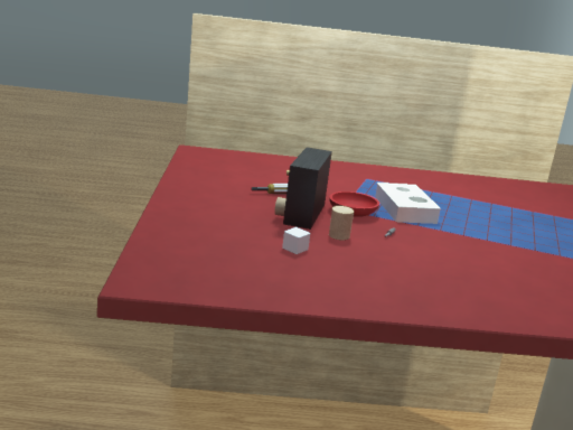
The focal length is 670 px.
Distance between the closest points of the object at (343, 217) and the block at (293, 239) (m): 0.07
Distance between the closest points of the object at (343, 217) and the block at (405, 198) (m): 0.12
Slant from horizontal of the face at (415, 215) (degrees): 90
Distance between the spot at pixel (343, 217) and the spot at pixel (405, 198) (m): 0.20
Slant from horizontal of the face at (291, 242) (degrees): 90
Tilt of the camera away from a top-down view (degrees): 70
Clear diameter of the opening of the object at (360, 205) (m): 0.08
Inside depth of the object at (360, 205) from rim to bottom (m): 0.02
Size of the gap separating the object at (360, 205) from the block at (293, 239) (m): 0.16
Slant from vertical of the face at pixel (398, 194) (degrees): 87
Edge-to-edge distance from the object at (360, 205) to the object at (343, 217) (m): 0.06
